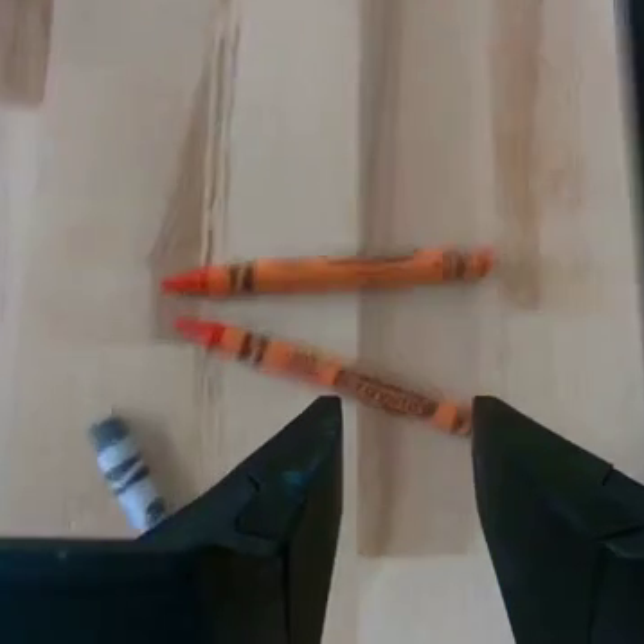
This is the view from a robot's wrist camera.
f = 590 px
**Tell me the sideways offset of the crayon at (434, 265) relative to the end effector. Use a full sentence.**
Centering the tool tip on the crayon at (434, 265) calls for a sideways translation of 0.4 in right.

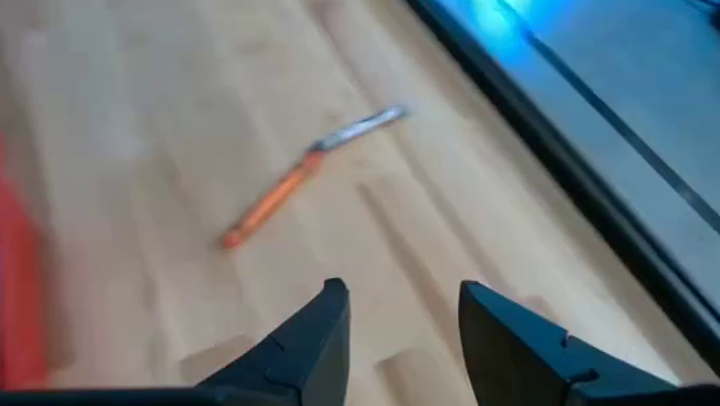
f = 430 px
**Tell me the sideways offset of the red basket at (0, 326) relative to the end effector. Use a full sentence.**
Centering the tool tip on the red basket at (0, 326) calls for a sideways translation of 6.3 in left.

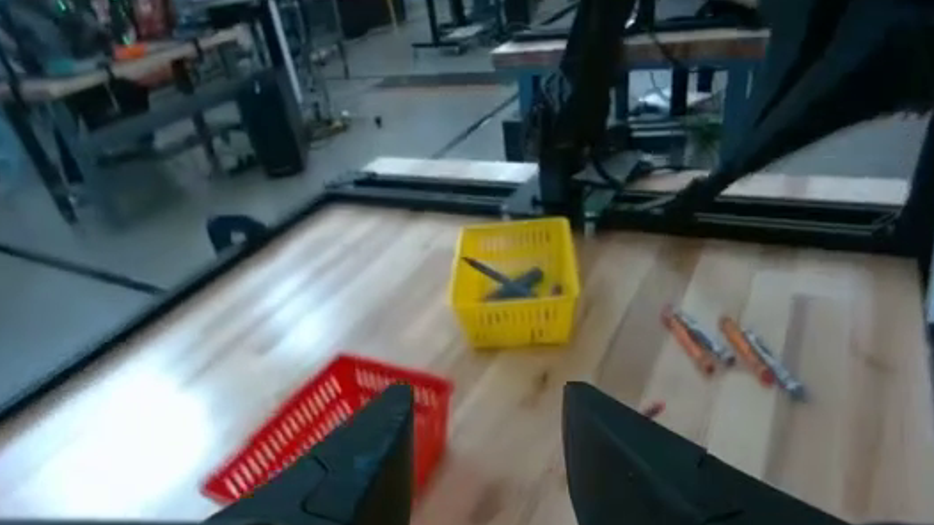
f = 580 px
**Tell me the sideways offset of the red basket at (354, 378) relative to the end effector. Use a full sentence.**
Centering the tool tip on the red basket at (354, 378) calls for a sideways translation of 3.2 in left.

